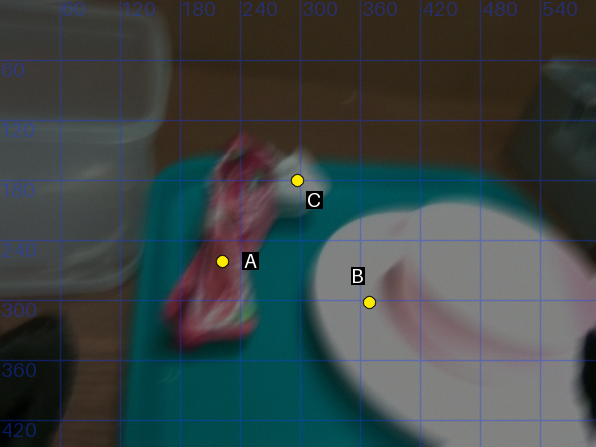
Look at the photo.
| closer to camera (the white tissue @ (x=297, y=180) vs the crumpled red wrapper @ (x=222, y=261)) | the crumpled red wrapper |
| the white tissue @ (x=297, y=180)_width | 3.4 centimetres |
